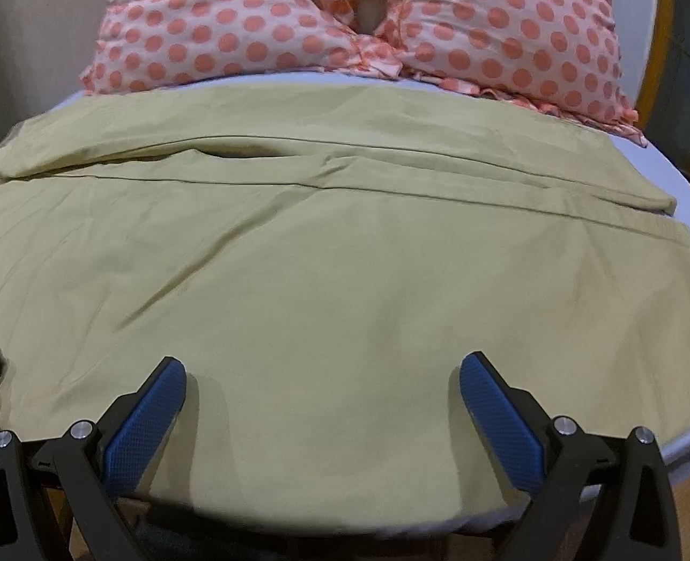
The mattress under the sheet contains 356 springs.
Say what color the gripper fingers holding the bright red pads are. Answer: The pads are blue rather than red, and the fingers holding them are black.
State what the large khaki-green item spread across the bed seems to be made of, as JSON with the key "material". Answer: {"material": "fabric"}
which of the spot at pixel 98,413 and the spot at 325,263 does the camera see from farther away Answer: The spot at 325,263.
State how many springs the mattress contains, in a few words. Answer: 356 springs
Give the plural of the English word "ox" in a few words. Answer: Oxen
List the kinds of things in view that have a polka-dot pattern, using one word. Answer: Pillows
